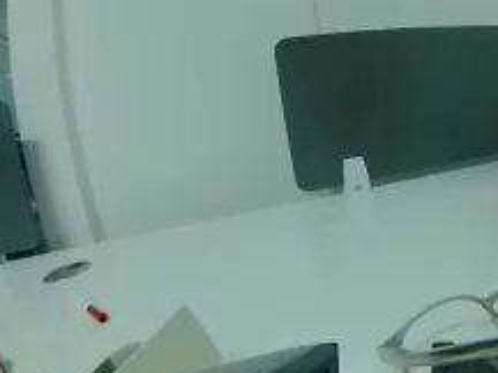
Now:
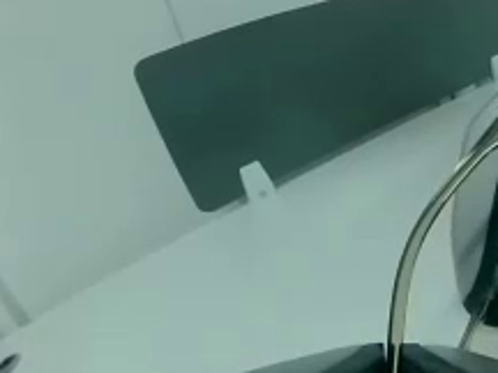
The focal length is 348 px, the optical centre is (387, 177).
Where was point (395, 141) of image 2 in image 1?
[495, 172]
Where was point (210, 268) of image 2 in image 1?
[300, 237]
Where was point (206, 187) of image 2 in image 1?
[310, 168]
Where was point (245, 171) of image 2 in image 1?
[348, 163]
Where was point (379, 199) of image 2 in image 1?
[475, 216]
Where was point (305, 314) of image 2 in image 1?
[390, 294]
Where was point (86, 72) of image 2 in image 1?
[228, 39]
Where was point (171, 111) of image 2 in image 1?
[299, 91]
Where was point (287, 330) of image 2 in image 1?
[369, 304]
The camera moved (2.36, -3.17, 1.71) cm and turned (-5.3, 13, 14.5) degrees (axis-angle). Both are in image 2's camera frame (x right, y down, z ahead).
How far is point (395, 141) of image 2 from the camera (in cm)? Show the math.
Match in image 1: (495, 172)
Lens distortion: small
With the camera's turn undone = (495, 172) rotated by (5.3, -13, -14.5) degrees = (406, 124)
Disparity in y = 124 - 141 = -17 px
Pixels from centre = 124 - 177 = -53 px
Depth = (focal length × move down - pixels from centre × move ahead) / disparity = (348 × (-3.17) - (-53) × 1.71) / (-17) = (-1103.16 - (-90.63)) / (-17) = -1012.53 / (-17) = 59.6 cm
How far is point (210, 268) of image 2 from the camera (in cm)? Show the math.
Match in image 1: (300, 237)
Lens distortion: too large to triangulate
Estimated depth ≈ 36.5 cm
